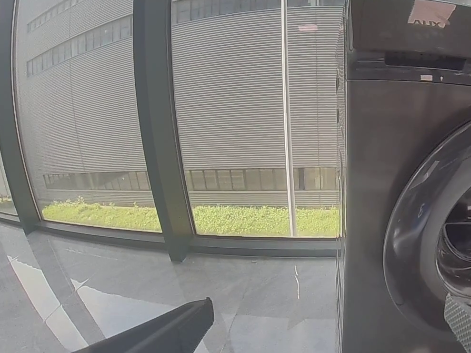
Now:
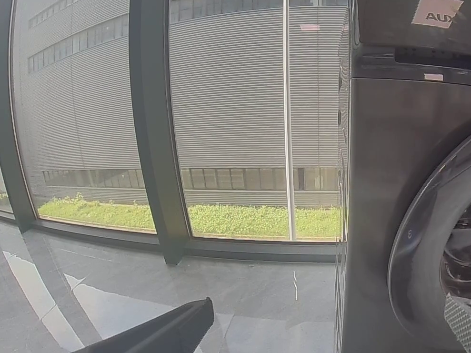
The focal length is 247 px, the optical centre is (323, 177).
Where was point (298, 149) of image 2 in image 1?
[298, 149]
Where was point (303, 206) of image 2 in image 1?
[304, 206]
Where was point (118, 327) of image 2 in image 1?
[119, 327]
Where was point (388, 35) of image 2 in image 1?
[383, 36]
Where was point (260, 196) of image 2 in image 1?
[261, 197]
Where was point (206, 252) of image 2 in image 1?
[211, 249]
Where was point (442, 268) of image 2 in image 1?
[437, 259]
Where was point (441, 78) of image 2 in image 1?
[430, 78]
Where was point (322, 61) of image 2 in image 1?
[320, 61]
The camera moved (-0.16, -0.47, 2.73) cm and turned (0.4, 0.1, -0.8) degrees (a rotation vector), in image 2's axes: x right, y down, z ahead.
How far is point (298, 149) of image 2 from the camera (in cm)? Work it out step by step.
Same point in image 1: (298, 149)
Lens distortion: small
Without the rotation = (298, 149) rotated by (-0.4, -0.1, 0.8) degrees = (298, 150)
Disparity in y = 150 - 149 = 1 px, too small to triangulate
Depth by eye ≈ 97.6 cm
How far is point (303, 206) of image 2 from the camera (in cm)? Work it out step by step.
Same point in image 1: (304, 206)
Lens distortion: small
Without the rotation = (304, 206) rotated by (-0.4, -0.1, 0.8) degrees = (303, 207)
Disparity in y = 207 - 206 = 1 px, too small to triangulate
Depth by eye ≈ 105.3 cm
